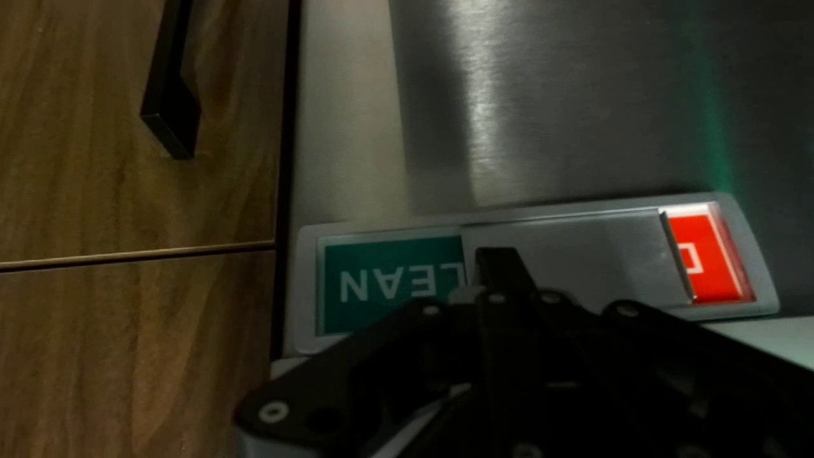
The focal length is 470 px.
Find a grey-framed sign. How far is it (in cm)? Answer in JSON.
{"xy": [540, 242], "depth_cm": 18.5}
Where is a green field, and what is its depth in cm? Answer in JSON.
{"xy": [381, 299], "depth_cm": 17.8}
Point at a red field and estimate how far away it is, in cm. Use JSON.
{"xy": [718, 254], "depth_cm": 17.9}
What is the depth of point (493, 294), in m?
0.129
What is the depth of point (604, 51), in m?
0.234
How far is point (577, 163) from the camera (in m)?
0.204
